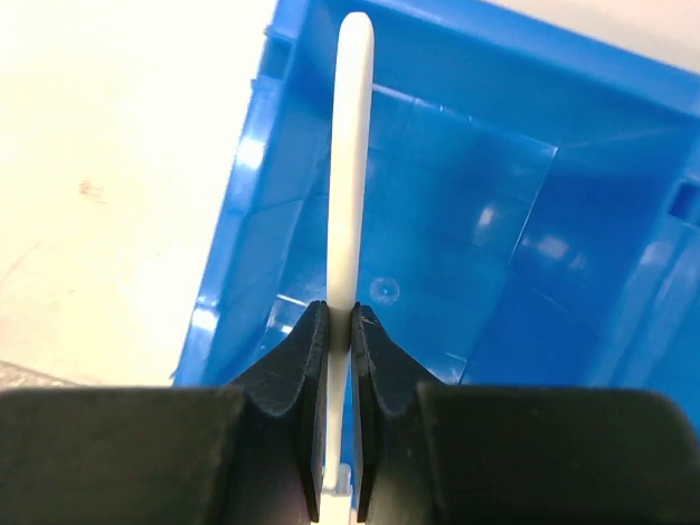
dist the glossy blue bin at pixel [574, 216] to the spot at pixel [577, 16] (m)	0.117
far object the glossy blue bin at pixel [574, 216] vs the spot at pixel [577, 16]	spot at pixel [577, 16]
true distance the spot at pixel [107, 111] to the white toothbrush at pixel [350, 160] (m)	0.208
